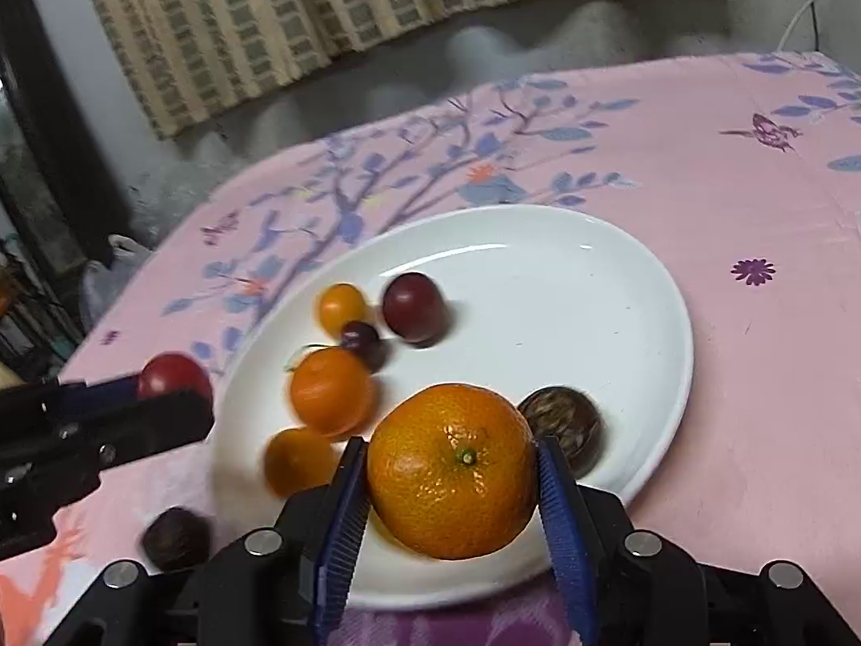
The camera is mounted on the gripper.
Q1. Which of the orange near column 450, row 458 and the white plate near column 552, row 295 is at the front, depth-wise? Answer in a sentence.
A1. Between the orange near column 450, row 458 and the white plate near column 552, row 295, the lens is nearest to the orange.

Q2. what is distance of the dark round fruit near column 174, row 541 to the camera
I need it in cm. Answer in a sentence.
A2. From where the picture was taken, the dark round fruit near column 174, row 541 is about 21.8 centimetres away.

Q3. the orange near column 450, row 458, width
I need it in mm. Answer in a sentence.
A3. The estimated width of the orange near column 450, row 458 is 39 millimetres.

